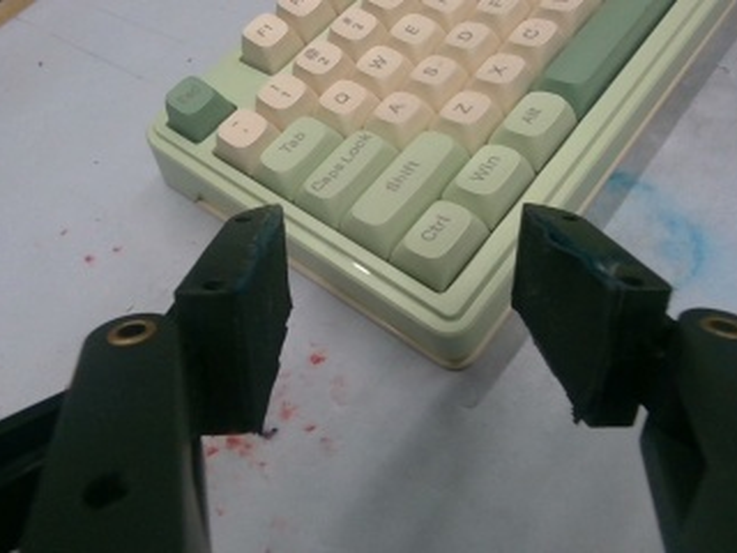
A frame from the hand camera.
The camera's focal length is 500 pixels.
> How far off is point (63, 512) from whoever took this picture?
Approximately 5.0 centimeters.
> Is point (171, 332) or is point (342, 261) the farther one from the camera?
That would be point (342, 261).
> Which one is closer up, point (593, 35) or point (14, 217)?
Going with point (593, 35).
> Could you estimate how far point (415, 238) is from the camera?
The depth is 13.2 centimeters.
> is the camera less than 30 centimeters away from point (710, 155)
Yes.
